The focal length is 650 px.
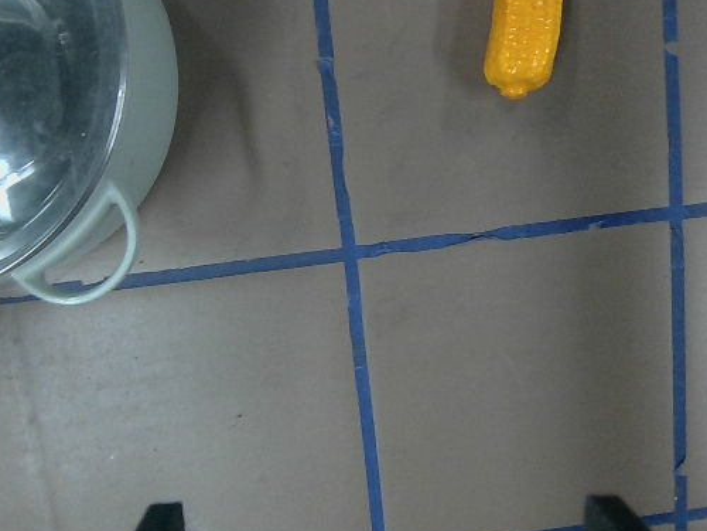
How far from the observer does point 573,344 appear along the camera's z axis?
1.612ft

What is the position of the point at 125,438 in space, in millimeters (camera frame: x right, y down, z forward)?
(-169, 128, 478)

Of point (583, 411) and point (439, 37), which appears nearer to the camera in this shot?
point (439, 37)

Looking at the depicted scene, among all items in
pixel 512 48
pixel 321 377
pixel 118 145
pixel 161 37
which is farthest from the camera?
pixel 321 377

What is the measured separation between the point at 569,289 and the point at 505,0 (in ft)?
0.677

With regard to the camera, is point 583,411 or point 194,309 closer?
point 194,309

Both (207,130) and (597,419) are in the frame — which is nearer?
(207,130)

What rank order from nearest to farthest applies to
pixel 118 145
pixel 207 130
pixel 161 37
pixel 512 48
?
pixel 118 145 → pixel 161 37 → pixel 512 48 → pixel 207 130

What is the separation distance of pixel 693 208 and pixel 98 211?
407 millimetres

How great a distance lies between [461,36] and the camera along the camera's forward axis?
0.452 metres

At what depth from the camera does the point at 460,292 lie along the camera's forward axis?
47.9 centimetres

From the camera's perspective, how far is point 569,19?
455 mm

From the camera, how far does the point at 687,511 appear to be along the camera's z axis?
1.704 feet

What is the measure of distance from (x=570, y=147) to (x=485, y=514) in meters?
0.284

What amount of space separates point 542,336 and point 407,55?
0.737 ft

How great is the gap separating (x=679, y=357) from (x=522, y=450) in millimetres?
138

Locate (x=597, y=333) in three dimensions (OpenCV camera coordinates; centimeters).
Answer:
(18.2, 5.1, 49.1)

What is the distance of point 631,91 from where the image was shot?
18.33 inches

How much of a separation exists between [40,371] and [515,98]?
385 mm

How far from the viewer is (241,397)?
1.573 ft

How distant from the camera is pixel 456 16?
0.450 metres

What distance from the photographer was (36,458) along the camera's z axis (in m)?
0.476

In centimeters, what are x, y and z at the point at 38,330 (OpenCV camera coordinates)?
(-22.5, 4.7, 46.2)
